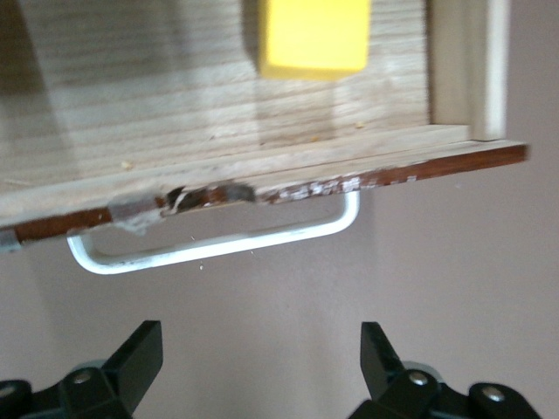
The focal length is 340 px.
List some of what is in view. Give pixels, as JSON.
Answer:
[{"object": "handle", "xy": [218, 248]}]

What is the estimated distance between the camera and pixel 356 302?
391 mm

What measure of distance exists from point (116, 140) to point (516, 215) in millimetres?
425

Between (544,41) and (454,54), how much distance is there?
9.53 inches

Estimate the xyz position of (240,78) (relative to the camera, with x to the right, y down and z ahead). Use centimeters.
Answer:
(-2.7, -8.8, 21.9)

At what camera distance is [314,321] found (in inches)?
15.27

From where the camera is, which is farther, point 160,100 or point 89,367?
point 160,100

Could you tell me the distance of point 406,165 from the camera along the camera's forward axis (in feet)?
0.54

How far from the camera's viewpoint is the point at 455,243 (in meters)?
0.39

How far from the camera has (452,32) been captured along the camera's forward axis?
0.687ft

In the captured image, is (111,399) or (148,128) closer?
(111,399)

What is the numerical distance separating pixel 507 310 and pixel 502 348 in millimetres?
54

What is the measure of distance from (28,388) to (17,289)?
0.30 meters

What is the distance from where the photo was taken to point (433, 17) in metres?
0.22

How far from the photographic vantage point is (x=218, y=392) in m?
0.39

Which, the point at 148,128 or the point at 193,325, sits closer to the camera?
the point at 148,128

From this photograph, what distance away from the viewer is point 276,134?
227 millimetres

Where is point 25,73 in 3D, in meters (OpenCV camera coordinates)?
(-0.154, -0.084, 0.202)
